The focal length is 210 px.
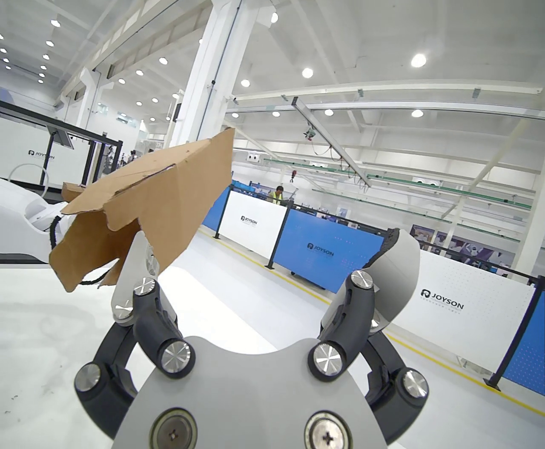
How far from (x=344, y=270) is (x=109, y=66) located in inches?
288.94

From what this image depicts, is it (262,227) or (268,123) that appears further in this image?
(268,123)

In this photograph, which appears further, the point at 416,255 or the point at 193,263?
the point at 193,263

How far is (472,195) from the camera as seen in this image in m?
3.925

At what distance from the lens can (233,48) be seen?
2.650m

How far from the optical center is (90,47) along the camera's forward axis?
4.756 metres

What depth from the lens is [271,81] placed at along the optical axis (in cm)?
450.4

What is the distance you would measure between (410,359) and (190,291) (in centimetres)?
220.3

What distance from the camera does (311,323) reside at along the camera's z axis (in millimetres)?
1895

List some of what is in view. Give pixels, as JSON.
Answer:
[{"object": "brown corrugated-cardboard carton", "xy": [145, 205]}]

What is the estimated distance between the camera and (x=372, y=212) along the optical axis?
497.5cm

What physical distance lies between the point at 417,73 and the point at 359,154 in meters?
2.252

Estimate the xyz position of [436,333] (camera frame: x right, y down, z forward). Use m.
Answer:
(1.761, 1.139, 1.936)

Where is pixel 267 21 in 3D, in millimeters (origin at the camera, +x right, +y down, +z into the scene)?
(114, -2839, 2827)

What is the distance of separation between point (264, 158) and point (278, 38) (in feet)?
9.264

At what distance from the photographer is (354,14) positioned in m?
2.692

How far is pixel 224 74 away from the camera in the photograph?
8.891 ft

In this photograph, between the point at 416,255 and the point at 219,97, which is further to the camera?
the point at 219,97
